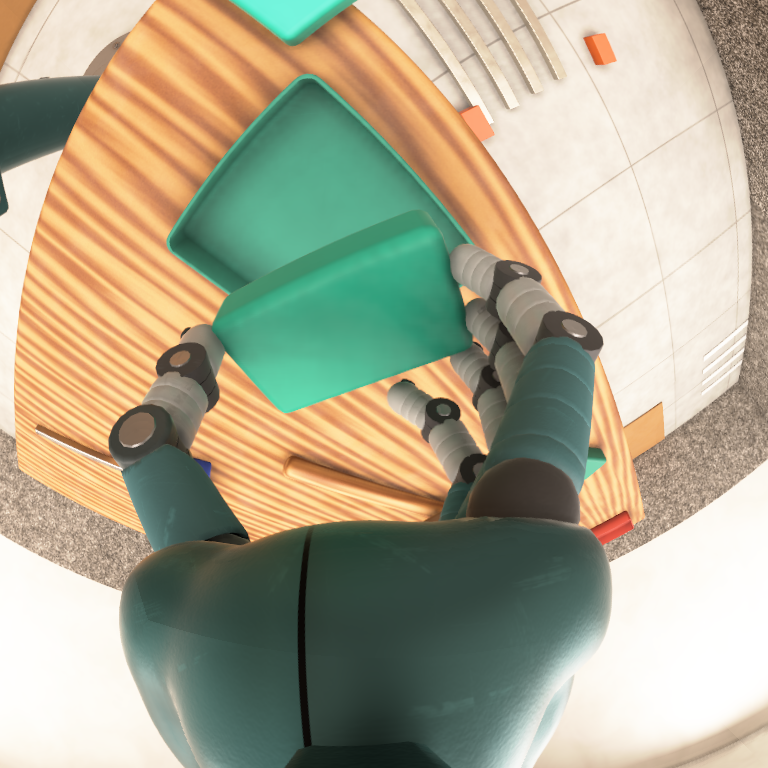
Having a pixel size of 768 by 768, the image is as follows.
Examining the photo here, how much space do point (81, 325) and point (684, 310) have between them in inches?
85.18

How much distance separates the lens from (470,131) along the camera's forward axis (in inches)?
7.64

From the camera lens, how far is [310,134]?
18.5 cm

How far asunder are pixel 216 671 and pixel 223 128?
0.27 meters

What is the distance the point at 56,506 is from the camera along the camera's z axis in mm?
1587

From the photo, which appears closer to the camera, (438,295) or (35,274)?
(438,295)

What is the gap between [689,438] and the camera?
2.02 meters

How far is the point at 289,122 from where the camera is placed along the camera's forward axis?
177 millimetres

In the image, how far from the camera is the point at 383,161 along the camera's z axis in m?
0.20

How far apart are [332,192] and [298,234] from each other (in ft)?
0.13

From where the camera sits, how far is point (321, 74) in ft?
0.52

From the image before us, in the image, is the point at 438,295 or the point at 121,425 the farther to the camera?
the point at 438,295

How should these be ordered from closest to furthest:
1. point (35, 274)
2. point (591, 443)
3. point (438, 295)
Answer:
point (438, 295) → point (35, 274) → point (591, 443)

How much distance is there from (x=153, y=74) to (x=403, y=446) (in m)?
0.45

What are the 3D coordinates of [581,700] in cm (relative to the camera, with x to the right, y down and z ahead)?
(145.7, 233.5, 151.0)

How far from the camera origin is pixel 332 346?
13.8cm

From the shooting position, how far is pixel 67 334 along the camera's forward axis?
25.8cm

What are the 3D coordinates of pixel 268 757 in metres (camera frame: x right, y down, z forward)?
(-0.010, 0.033, 0.017)

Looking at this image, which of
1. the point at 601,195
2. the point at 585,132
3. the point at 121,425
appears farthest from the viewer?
the point at 601,195

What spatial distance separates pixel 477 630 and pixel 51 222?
372mm

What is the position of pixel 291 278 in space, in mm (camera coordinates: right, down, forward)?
(-34, -39, 122)

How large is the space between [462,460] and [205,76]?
0.28 metres

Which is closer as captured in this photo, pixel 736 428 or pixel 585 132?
pixel 585 132
